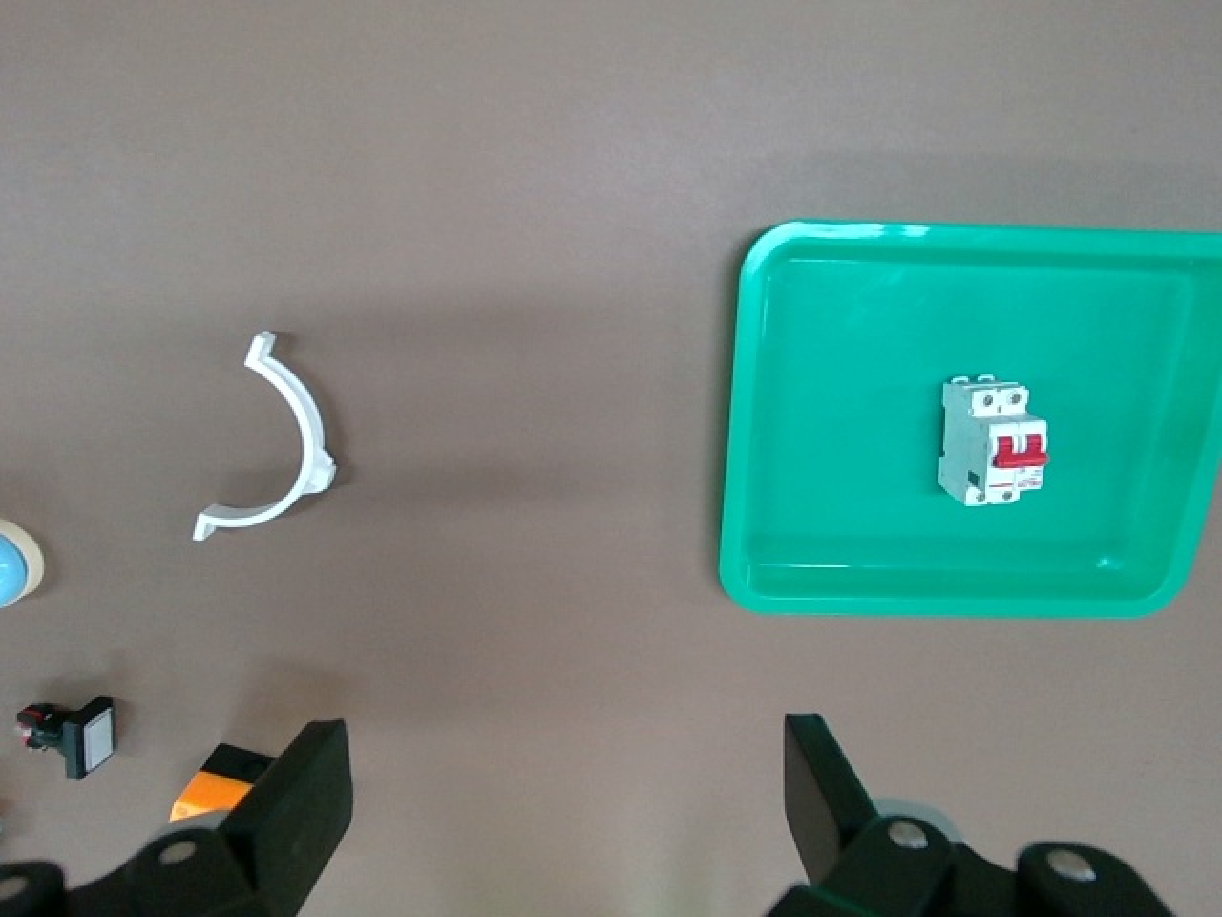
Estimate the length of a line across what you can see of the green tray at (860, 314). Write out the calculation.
Actual size ≈ 26.2 cm
Edges: (968, 614), (977, 228)
Size in the image = √((977 - 968)² + (614 - 228)²) = 386 px
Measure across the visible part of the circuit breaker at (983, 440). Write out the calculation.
Actual size ≈ 6.3 cm
Edges: (944, 440), (1047, 440)
Size in the image = 1047 - 944 = 103 px
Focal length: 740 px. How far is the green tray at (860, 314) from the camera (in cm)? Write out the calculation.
Distance = focal length · actual size / size in the image = 740 · 26.2 / 386 = 50.2 cm
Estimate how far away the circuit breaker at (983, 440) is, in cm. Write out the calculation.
Distance = focal length · actual size / size in the image = 740 · 6.3 / 103 = 45.3 cm
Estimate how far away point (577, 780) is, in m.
0.59
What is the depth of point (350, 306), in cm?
48.0
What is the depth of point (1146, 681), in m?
0.57
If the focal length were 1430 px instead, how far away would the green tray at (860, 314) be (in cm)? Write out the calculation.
Distance = focal length · actual size / size in the image = 1430 · 26.2 / 386 = 97.1 cm
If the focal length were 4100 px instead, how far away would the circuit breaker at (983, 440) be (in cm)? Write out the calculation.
Distance = focal length · actual size / size in the image = 4100 · 6.3 / 103 = 250.8 cm
